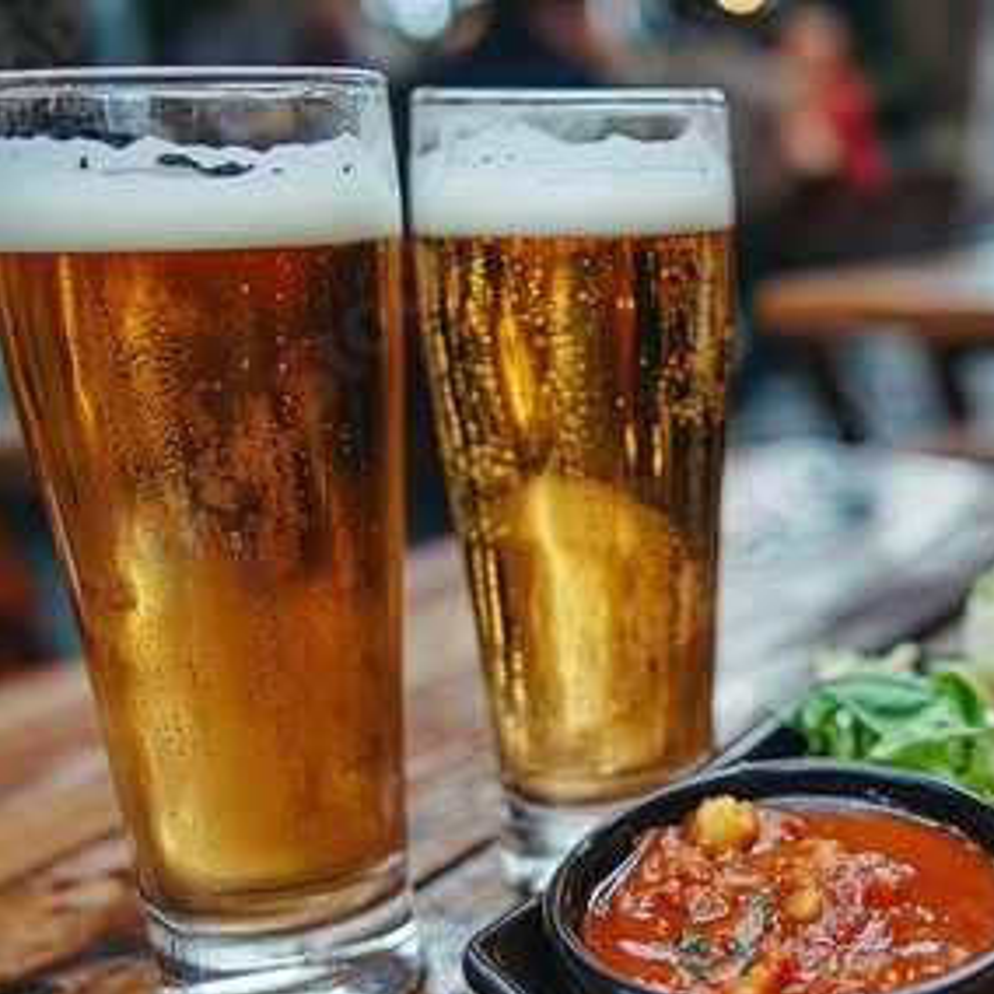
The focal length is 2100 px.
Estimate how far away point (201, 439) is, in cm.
41.0
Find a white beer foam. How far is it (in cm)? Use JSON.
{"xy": [180, 197], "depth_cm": 40.3}
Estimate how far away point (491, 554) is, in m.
0.499
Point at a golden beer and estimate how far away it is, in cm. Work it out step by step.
Location: (579, 425)
Edges: (544, 880), (572, 96)
Size in pixels = sqrt((572 - 544)^2 + (880 - 96)^2) = 784 px
True size: about 18.2 cm
Distance from the camera = focal length * true size / size in pixels = 2100 * 18.2 / 784 = 48.8 cm
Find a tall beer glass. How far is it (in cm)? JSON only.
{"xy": [225, 505], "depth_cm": 41.6}
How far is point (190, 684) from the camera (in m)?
0.425
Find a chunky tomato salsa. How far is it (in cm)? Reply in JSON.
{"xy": [796, 904], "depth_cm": 42.1}
